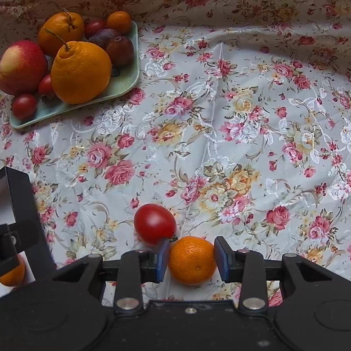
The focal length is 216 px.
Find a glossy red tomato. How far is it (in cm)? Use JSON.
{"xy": [154, 223], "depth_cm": 16.2}
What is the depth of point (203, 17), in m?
0.215
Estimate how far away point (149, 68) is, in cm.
21.7
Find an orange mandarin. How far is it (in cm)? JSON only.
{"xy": [192, 259], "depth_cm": 15.3}
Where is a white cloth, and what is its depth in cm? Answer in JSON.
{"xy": [244, 130], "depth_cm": 20.6}
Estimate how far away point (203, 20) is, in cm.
21.7
